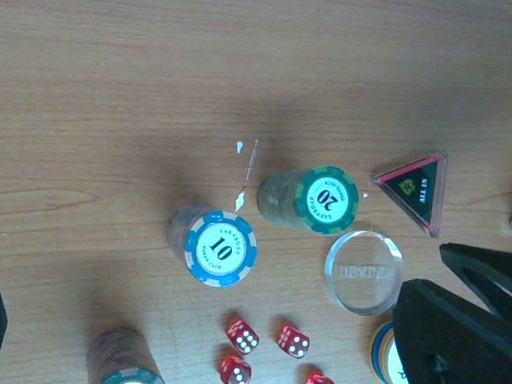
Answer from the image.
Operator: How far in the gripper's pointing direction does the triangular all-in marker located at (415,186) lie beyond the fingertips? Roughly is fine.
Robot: 22 cm
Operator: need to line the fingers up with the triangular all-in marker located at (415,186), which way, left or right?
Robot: Right
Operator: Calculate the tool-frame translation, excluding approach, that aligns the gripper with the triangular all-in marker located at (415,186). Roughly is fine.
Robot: Right by 17 cm and down by 9 cm
